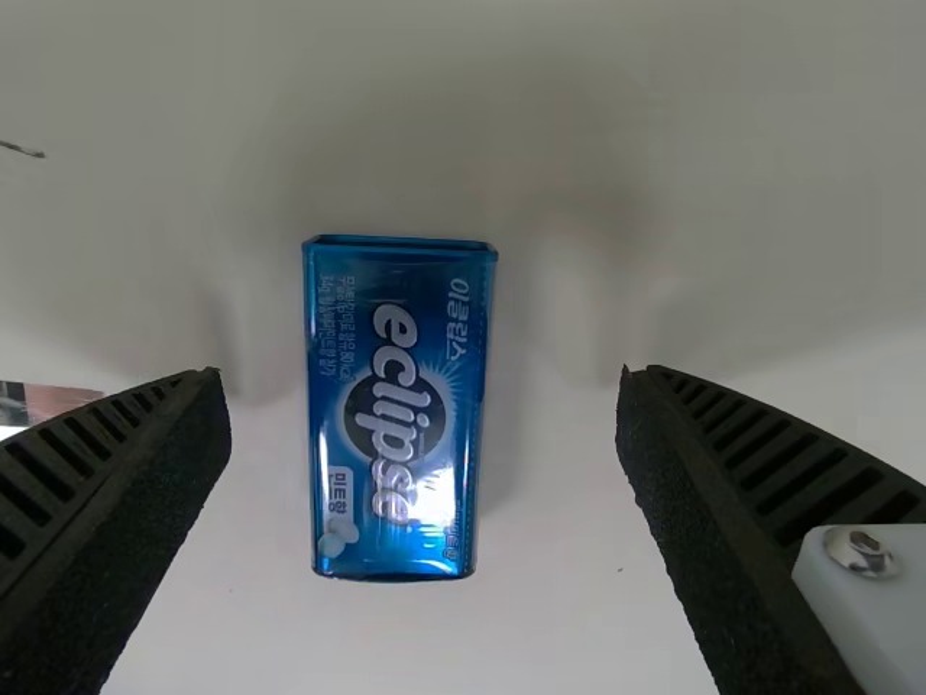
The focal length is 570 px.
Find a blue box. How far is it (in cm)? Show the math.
Pixel: (397, 307)
Edges: (310, 408), (481, 408)
Size in pixels = 481 − 310 = 171 px
True size ≈ 3.7 cm
Distance from the camera = focal length × true size / size in pixels = 570 × 3.7 / 171 = 12.3 cm
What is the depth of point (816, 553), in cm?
6.1
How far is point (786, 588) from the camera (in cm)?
6.1
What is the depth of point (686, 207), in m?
0.134
